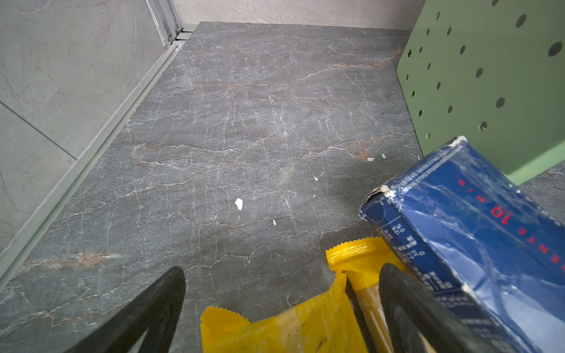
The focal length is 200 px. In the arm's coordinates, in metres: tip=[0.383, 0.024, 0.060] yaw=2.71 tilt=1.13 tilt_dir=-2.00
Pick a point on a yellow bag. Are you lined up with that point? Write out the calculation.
Yellow bag: at (316, 326)
Going straight down, the gripper lands at: (281, 296)
Offset right in the picture ≈ 0.018 m
Offset up in the picture ≈ -0.016 m
Picture right, in the arm's axes = (cos(yaw), sin(yaw)) = (cos(2.71), sin(2.71)) = (-0.908, 0.418)
Picture up, in the arm's axes = (-sin(yaw), cos(yaw)) = (-0.418, -0.908)
Move = offset right * picture right + offset up * picture up = 0.018 * (-0.908, 0.418) + (-0.016) * (-0.418, -0.908) = (-0.010, 0.022) m
New position = tip + move = (0.383, 0.024) + (-0.010, 0.022) = (0.373, 0.046) m
Distance to move = sqrt((-0.010)^2 + 0.022^2) = 0.024 m
Lined up (within 0.02 m)? 0.024 >= 0.02, so no
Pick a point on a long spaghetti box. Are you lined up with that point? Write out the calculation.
Long spaghetti box: at (475, 239)
Going straight down, the gripper lands at: (281, 296)
Offset right in the picture ≈ 0.084 m
Offset up in the picture ≈ 0.010 m
Picture right, in the arm's axes = (cos(yaw), sin(yaw)) = (cos(2.71), sin(2.71)) = (-0.908, 0.418)
Picture up, in the arm's axes = (-sin(yaw), cos(yaw)) = (-0.418, -0.908)
Move = offset right * picture right + offset up * picture up = 0.084 * (-0.908, 0.418) + 0.010 * (-0.418, -0.908) = (-0.080, 0.026) m
New position = tip + move = (0.383, 0.024) + (-0.080, 0.026) = (0.303, 0.050) m
Distance to move = sqrt((-0.080)^2 + 0.026^2) = 0.084 m
Lined up (within 0.02 m)? 0.084 >= 0.02, so no
